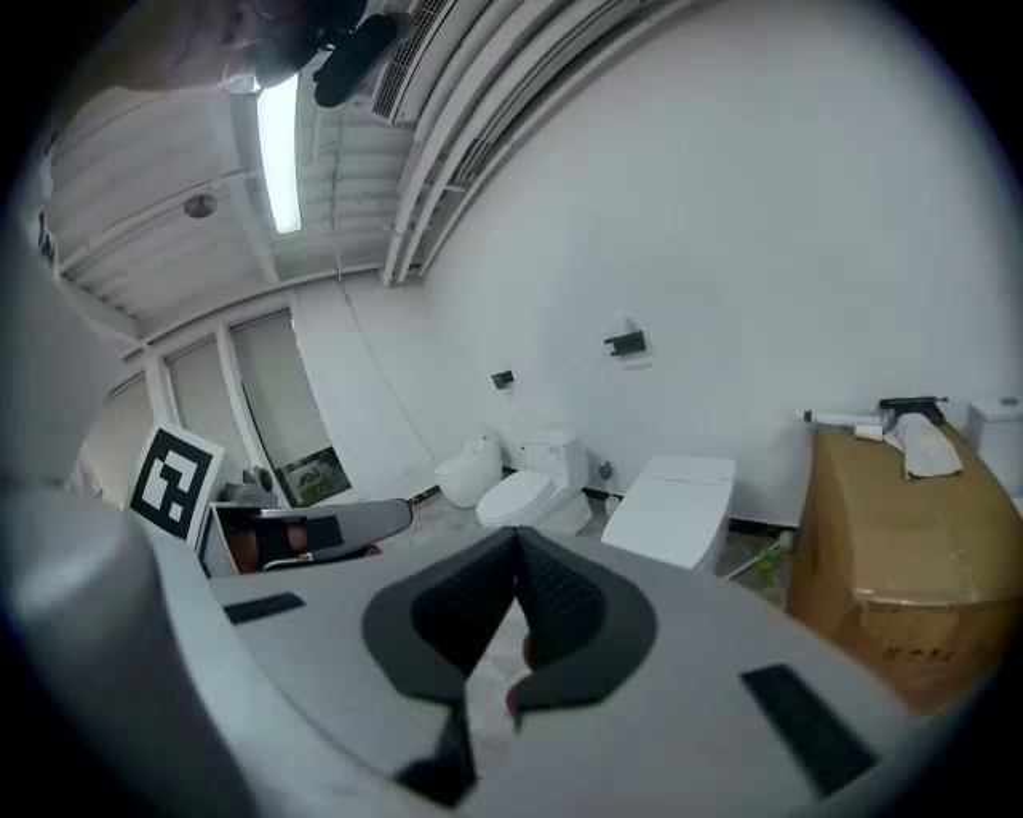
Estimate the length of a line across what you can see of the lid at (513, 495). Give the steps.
Real size ≈ 44.5 cm
Endpoints: (479, 513), (550, 478)
Size in pixels = √((550 − 479)² + (513 − 478)²) = 79 px
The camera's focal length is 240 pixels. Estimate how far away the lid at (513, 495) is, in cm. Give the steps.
Distance = focal length × real size ÷ size in pixels = 240 × 44.5 ÷ 79 = 135.2 cm
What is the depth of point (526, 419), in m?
2.049
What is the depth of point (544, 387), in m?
1.738
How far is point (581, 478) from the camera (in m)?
1.414
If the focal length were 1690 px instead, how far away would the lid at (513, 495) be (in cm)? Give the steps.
Distance = focal length × real size ÷ size in pixels = 1690 × 44.5 ÷ 79 = 952.0 cm
